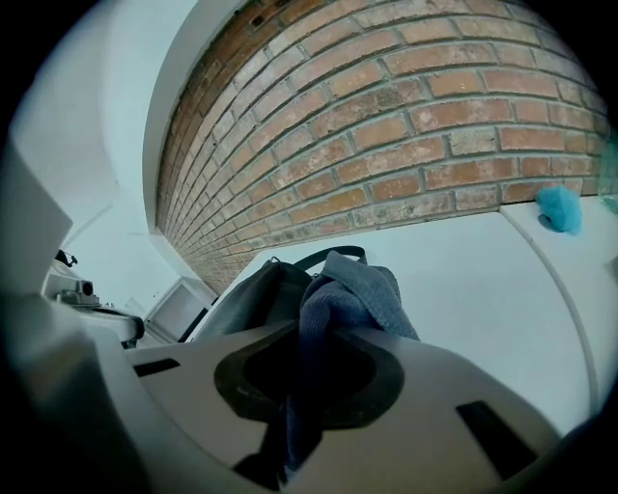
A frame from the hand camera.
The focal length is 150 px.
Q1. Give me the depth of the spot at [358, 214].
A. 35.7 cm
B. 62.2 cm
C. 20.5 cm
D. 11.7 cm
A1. A

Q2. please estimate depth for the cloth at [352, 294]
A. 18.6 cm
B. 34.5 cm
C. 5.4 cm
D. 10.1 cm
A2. D

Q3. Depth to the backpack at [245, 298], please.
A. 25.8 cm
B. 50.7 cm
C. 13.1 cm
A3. C

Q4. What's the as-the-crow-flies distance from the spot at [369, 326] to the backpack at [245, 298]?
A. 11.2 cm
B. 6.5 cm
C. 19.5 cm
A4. A

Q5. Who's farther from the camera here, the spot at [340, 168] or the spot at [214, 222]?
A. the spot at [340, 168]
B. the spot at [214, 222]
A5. B

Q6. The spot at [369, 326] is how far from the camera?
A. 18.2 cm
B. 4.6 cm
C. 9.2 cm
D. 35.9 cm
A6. C

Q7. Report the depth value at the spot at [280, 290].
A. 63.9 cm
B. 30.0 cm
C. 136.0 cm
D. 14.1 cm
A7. D

